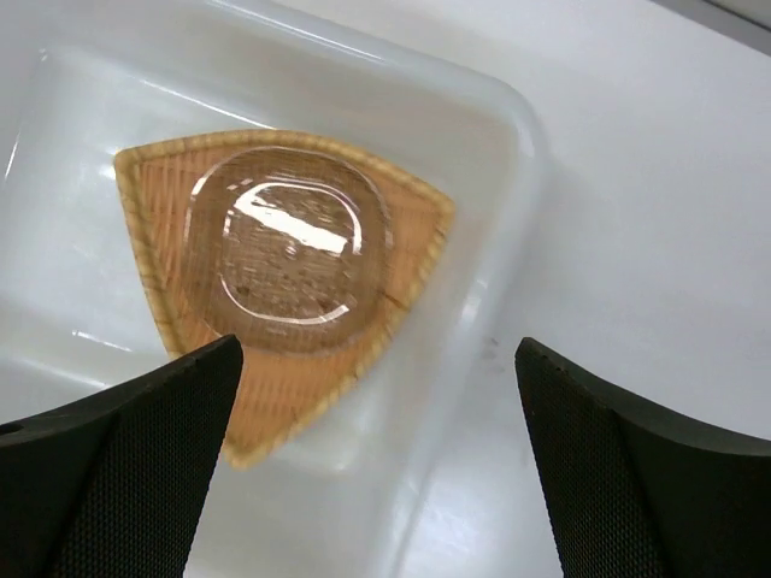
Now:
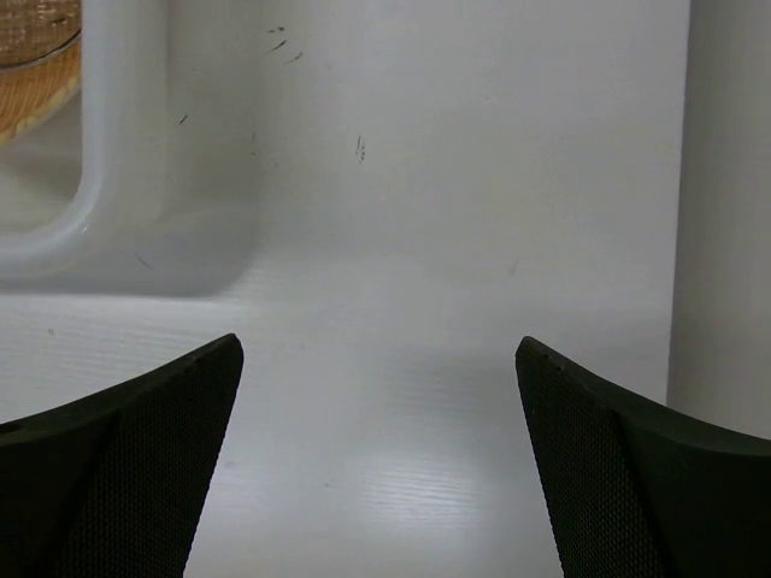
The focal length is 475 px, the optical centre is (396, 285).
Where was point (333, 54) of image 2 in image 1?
hidden
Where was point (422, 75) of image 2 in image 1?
hidden
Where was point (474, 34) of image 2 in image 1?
[658, 387]
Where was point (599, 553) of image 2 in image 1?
on the gripper
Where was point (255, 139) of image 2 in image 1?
hidden
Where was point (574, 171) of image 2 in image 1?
hidden
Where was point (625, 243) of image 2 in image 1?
out of view
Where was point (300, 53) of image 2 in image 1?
[506, 363]
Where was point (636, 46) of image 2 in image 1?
out of view
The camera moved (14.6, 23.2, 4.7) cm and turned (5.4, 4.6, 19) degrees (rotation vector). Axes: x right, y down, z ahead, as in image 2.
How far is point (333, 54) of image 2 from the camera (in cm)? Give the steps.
Match in image 1: hidden, so can't triangulate
Depth ~ 33.0 cm
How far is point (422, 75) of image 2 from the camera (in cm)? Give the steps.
Match in image 1: hidden, so can't triangulate
Depth ~ 33.6 cm
